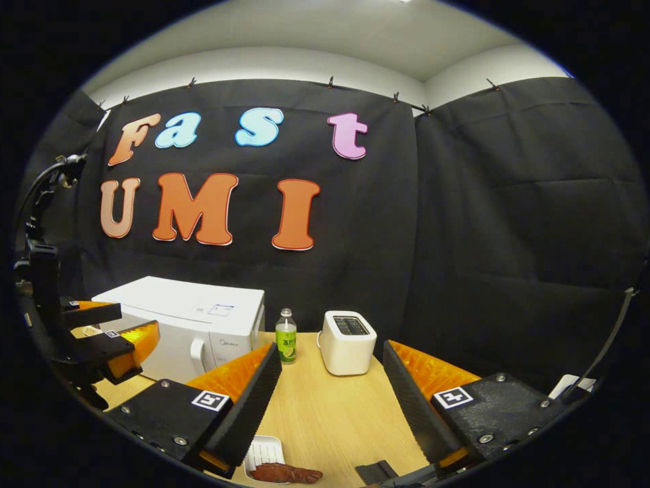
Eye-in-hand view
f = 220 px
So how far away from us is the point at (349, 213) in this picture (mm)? 859 millimetres
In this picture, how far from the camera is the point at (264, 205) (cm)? 78.6 centimetres
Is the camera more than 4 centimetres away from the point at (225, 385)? Yep
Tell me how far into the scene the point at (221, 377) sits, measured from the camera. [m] 0.087 metres
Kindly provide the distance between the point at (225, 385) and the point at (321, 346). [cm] 61.4 centimetres
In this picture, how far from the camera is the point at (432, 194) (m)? 0.866 metres
